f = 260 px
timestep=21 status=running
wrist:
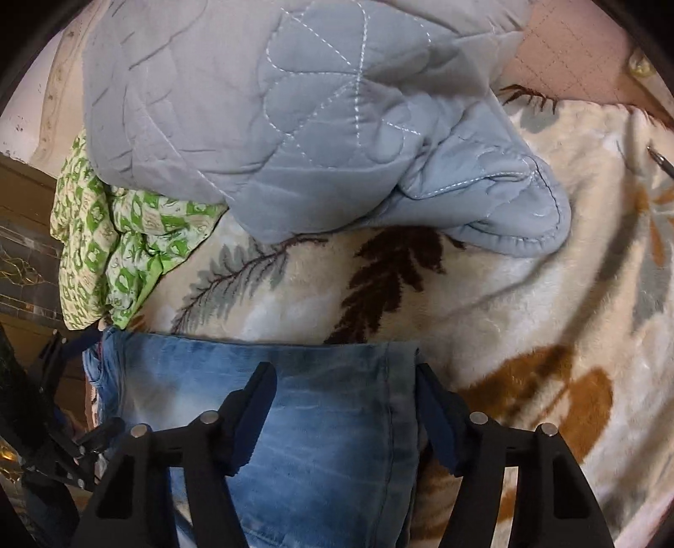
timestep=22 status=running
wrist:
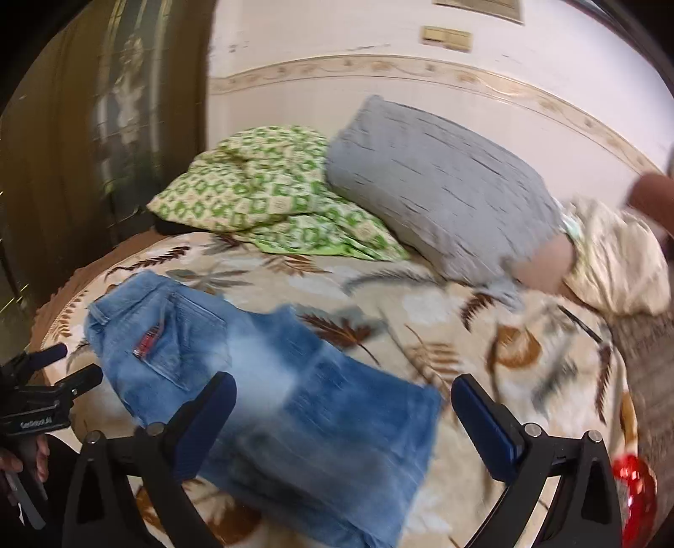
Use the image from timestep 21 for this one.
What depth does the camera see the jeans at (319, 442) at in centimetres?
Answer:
13.1 centimeters
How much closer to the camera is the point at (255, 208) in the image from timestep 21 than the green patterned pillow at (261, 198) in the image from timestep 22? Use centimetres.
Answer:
40.3 centimeters
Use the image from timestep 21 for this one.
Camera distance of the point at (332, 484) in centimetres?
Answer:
11.8 centimeters
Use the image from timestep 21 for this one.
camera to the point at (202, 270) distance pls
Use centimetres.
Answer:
23.2 centimeters
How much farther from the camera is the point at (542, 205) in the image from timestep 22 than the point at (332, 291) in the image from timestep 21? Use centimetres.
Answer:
28.8 centimeters
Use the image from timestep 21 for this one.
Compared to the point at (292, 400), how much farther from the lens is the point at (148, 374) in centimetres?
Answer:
8.3 centimeters
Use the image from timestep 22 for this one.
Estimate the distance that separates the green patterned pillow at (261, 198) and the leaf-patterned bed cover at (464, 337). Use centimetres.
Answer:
48.7 centimeters
